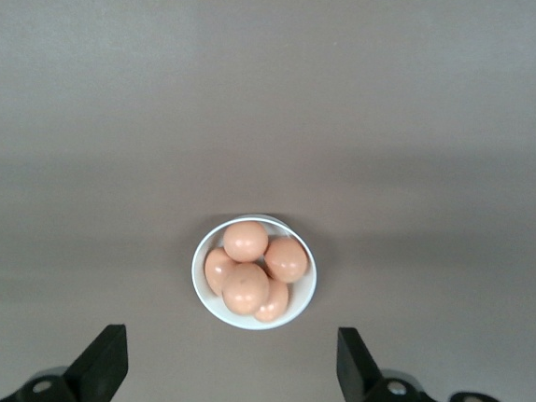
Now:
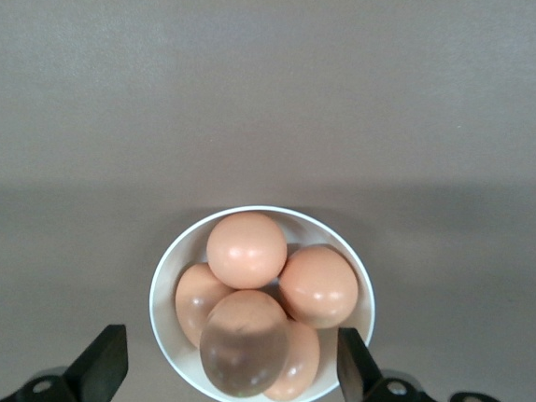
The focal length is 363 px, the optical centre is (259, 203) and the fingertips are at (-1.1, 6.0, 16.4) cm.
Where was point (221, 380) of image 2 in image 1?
[233, 307]
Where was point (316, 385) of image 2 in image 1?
[286, 313]
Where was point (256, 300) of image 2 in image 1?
[250, 269]
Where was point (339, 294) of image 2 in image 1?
[295, 264]
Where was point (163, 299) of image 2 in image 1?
[199, 269]
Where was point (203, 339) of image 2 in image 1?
[222, 290]
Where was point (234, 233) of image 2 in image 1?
[238, 232]
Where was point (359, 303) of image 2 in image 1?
[307, 268]
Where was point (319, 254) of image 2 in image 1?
[286, 242]
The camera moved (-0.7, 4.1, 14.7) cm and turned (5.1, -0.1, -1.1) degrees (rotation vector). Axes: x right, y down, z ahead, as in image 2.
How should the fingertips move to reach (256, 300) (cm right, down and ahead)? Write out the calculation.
In image 1: (250, 269)
Lens distortion: small
Without the rotation = (250, 269) rotated by (-5.1, 0.1, 1.1) degrees = (249, 303)
Shift in x = 249 - 256 = -7 px, too small to triangulate
Estimated depth ≈ 17.7 cm
Right of the camera = (x - centre x) * depth / focal length = (256 - 259) * 17.7 / 363 = -0.1 cm
Down from the camera = (y - centre y) * depth / focal length = (300 - 203) * 17.7 / 363 = 4.7 cm
Offset = (right, down, depth) - fingertips = (-0.1, 4.7, 17.7) - (-1.1, 6.0, 16.4) = (1.0, -1.3, 1.3) cm
Is that point where the fingertips would close? maybe
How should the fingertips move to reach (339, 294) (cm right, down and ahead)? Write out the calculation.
In image 1: (295, 264)
Lens distortion: small
Without the rotation = (295, 264) rotated by (-5.1, 0.1, 1.1) degrees = (295, 299)
Shift in x = 295 - 339 = -44 px
Pixels from centre = 295 - 259 = 36 px
Depth = (focal length * move right - pixels from centre * move ahead) / shift = (363 * (-0.7) - 36 * 14.7) / (-44) = (-254.1 - 529.2) / (-44) = -783.3 / (-44) = 17.8 cm
Right of the camera = (x - centre x) * depth / focal length = (339 - 259) * 17.8 / 363 = 3.9 cm
Down from the camera = (y - centre y) * depth / focal length = (294 - 203) * 17.8 / 363 = 4.5 cm
Offset = (right, down, depth) - fingertips = (3.9, 4.5, 17.8) - (-1.1, 6.0, 16.4) = (5.0, -1.5, 1.4) cm
Is that point where the fingertips would close? no
